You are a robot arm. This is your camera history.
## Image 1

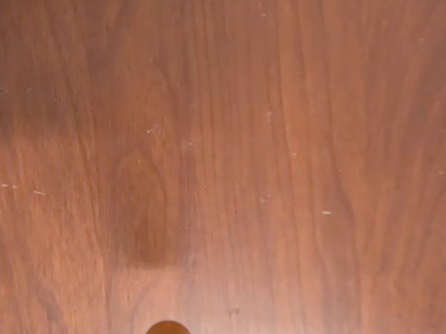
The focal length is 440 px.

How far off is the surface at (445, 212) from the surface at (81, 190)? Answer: My estimate is 14.7 centimetres.
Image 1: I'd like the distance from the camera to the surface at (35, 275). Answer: Estimated at 16.6 centimetres.
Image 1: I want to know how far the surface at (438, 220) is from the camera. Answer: I'd estimate 18.9 centimetres.
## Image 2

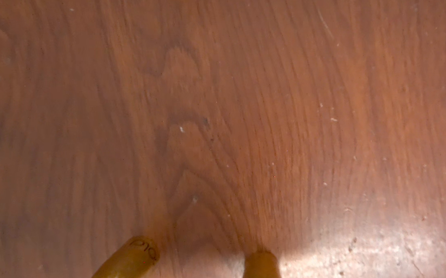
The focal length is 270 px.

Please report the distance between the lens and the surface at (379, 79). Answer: Around 12.3 centimetres.
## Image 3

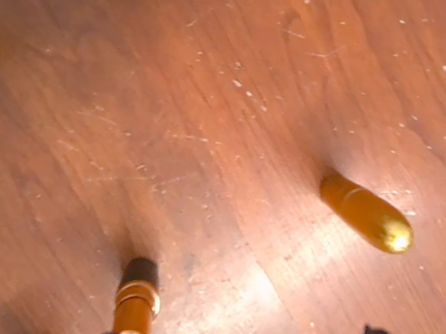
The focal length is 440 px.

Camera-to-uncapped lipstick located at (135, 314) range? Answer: About 20.0 centimetres.
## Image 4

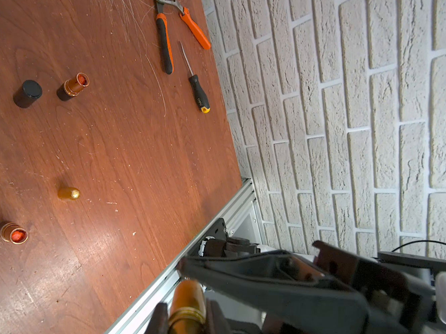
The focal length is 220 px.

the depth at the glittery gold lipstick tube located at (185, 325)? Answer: It's 7.3 centimetres away.
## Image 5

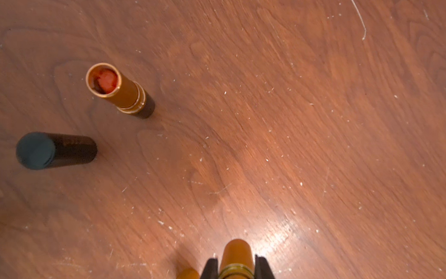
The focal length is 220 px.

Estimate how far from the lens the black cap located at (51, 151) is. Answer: 13.2 centimetres.
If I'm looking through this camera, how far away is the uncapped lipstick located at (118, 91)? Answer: The camera is 11.9 centimetres from the uncapped lipstick located at (118, 91).
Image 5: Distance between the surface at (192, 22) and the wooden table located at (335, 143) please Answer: Best guess: 15.9 centimetres.
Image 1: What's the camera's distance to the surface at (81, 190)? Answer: Roughly 16.5 centimetres from the viewpoint.
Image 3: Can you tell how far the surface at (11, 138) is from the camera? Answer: Approximately 22.5 centimetres.
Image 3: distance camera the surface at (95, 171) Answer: Roughly 23.2 centimetres from the viewpoint.
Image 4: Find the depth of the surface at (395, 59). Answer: It's 52.7 centimetres away.
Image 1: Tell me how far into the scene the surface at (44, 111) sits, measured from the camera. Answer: I'd say 15.9 centimetres.
